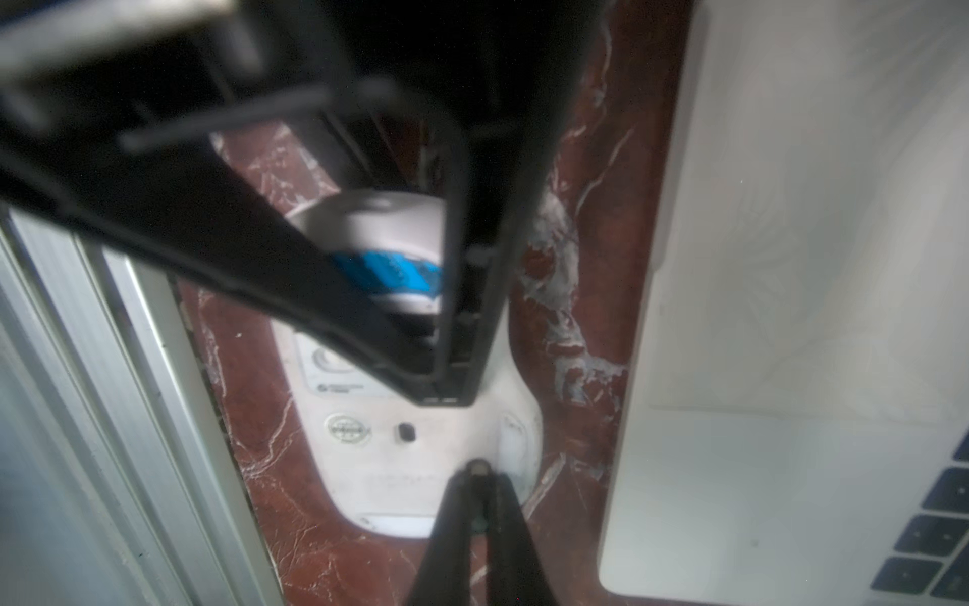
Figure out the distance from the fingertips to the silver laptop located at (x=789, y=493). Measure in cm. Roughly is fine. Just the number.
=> 10
